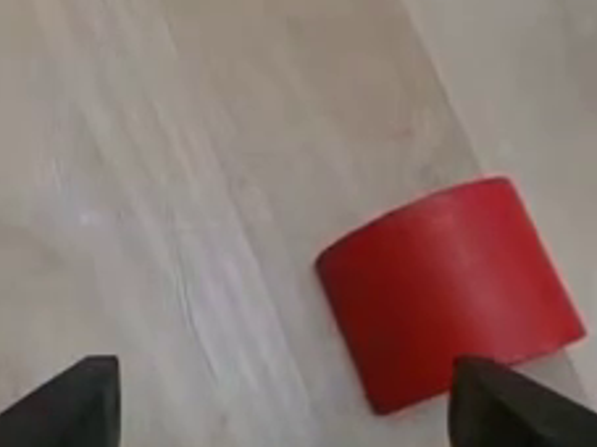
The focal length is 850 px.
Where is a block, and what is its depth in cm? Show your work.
Position in the image: (448, 293)
Endpoints: (343, 335), (545, 251)
Size in pixels = √((545 − 343)² + (335 − 251)²) = 219 px
Real size ≈ 3.5 cm
Depth = focal length × real size ÷ size in pixels = 850 × 3.5 ÷ 219 = 13.6 cm
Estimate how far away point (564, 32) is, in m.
0.172
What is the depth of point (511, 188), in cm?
14.4
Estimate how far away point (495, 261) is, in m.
0.133
